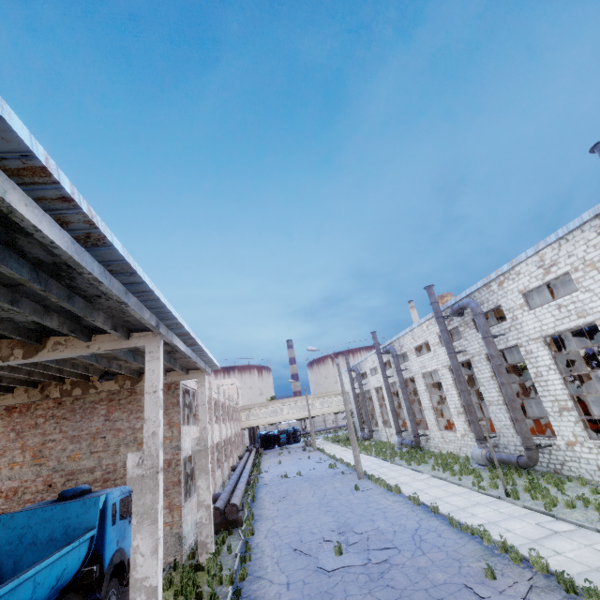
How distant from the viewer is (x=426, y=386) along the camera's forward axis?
92.7 ft

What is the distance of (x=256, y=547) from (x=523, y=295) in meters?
18.8

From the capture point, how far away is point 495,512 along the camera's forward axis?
1268 cm

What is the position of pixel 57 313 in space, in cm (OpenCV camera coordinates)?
(-565, 32, 700)

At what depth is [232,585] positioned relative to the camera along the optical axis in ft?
33.1

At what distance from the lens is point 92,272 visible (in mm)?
4848

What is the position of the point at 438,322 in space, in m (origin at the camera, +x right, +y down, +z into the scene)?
(10.62, 1.69, 23.05)

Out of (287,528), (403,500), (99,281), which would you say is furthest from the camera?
(403,500)

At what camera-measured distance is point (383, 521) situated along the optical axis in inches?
539

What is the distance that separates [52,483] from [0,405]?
4.24 meters

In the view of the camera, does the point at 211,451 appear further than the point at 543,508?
Yes

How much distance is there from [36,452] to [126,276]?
46.3ft

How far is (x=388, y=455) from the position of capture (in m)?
29.9

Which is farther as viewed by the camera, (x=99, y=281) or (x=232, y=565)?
(x=232, y=565)

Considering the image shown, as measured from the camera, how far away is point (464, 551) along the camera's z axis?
10.1 metres

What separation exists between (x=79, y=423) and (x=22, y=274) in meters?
13.0

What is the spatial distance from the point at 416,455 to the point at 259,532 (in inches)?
714

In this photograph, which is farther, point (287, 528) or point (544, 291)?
point (544, 291)

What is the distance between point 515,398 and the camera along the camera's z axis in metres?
17.1

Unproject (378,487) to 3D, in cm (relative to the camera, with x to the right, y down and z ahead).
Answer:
(506, 1208, 1938)

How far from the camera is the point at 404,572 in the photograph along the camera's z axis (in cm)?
945

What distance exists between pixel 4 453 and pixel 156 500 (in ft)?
39.5

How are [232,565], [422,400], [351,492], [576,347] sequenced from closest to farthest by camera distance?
1. [232,565]
2. [351,492]
3. [422,400]
4. [576,347]
